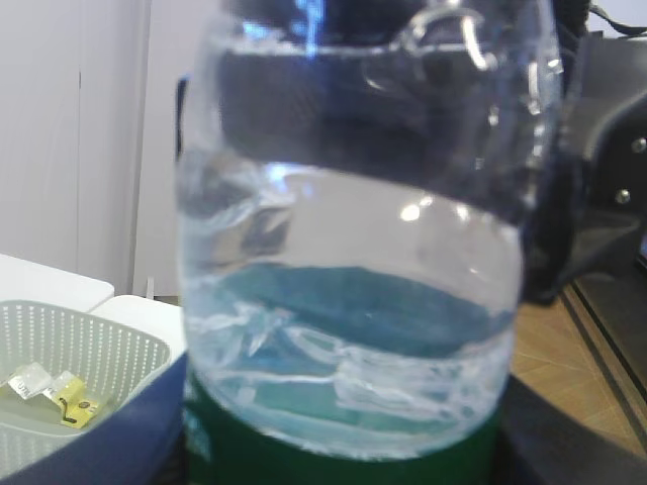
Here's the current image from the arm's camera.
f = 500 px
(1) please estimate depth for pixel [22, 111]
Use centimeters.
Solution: ~128.7 centimeters.
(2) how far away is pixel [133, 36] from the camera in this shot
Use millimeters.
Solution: ~1677 millimeters.
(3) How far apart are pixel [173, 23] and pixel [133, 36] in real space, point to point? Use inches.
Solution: ~5.5 inches.
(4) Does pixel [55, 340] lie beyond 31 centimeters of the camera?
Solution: Yes.
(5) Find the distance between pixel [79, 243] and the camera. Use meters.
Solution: ~1.675 meters.
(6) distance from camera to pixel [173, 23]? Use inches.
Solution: ~66.0 inches.
